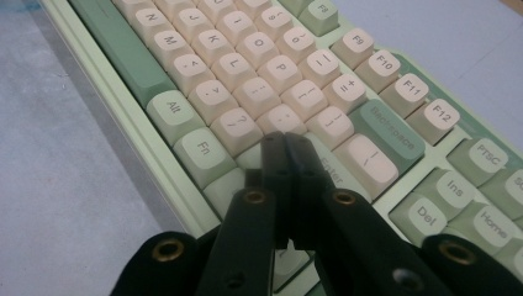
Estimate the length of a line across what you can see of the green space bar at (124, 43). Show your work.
Real size ≈ 1.8 cm
Endpoints: (106, 56), (136, 35)
Apparent size = √((136 − 106)² + (56 − 35)²) = 37 px
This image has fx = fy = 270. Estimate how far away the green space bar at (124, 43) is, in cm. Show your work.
Distance from the camera = focal length × real size / apparent size = 270 × 1.8 / 37 = 13.1 cm
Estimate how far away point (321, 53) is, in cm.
13.8
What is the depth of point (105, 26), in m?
0.131
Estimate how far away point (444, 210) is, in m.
0.113
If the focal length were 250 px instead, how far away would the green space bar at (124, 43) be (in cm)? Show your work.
Distance from the camera = focal length × real size / apparent size = 250 × 1.8 / 37 = 12.2 cm
